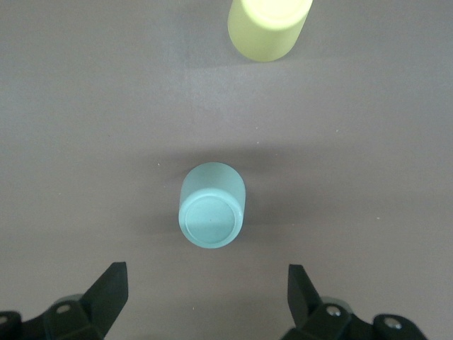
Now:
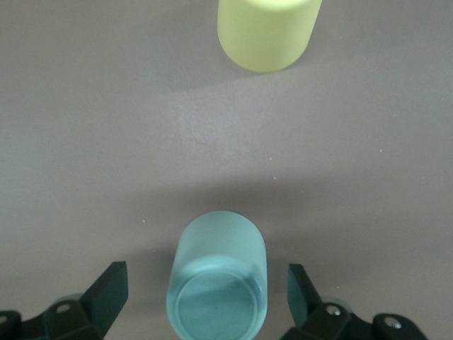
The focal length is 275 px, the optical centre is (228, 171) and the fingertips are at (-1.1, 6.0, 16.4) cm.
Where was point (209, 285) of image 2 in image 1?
[206, 206]
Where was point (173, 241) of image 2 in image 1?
[179, 180]
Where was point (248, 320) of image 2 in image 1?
[230, 229]
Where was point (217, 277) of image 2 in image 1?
[212, 201]
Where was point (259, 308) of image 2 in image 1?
[237, 224]
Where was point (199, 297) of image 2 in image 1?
[200, 213]
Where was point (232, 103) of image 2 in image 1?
[233, 82]
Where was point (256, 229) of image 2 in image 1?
[239, 176]
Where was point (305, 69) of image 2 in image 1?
[290, 63]
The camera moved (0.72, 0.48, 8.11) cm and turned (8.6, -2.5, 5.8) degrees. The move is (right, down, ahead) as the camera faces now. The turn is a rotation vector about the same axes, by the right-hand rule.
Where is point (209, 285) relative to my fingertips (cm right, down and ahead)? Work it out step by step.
Match in image 1: (206, 206)
Lens distortion: small
With the camera's turn undone = (206, 206) rotated by (-8.6, 2.5, -5.8) degrees = (223, 250)
Disparity in y = 250 - 285 = -35 px
Pixels from centre = 250 - 171 = 79 px
Depth = (focal length × move down - pixels from centre × move ahead) / disparity = (275 × 0.48 - 79 × 8.11) / (-35) = (132 - 640.69) / (-35) = -508.69 / (-35) = 14.5 cm
Right of the camera = (x - centre x) × depth / focal length = (209 - 228) × 14.5 / 275 = -1.0 cm
Down from the camera = (y - centre y) × depth / focal length = (285 - 171) × 14.5 / 275 = 6.0 cm
From the fingertips = (right, down, depth) - fingertips = (-1.0, 6.0, 14.5) - (-1.1, 6.0, 16.4) = (0.1, 0.0, -1.9) cm
Between the fingers? yes
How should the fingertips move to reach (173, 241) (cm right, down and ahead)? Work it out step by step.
Match in image 1: (179, 180)
Lens distortion: small
With the camera's turn undone = (179, 180) rotated by (-8.6, 2.5, -5.8) degrees = (194, 226)
Disparity in x = 194 - 173 = 21 px
Pixels from centre = 194 - 228 = -34 px
Depth = (focal length × move right - pixels from centre × move ahead) / disparity = (275 × 0.72 - (-34) × 8.11) / 21 = (198 - (-275.74)) / 21 = 473.74 / 21 = 22.6 cm
Right of the camera = (x - centre x) × depth / focal length = (173 - 228) × 22.6 / 275 = -4.5 cm
Down from the camera = (y - centre y) × depth / focal length = (241 - 171) × 22.6 / 275 = 5.8 cm
From the fingertips = (right, down, depth) - fingertips = (-4.5, 5.8, 22.6) - (-1.1, 6.0, 16.4) = (-3.4, -0.2, 6.2) cm
Between the fingers? no
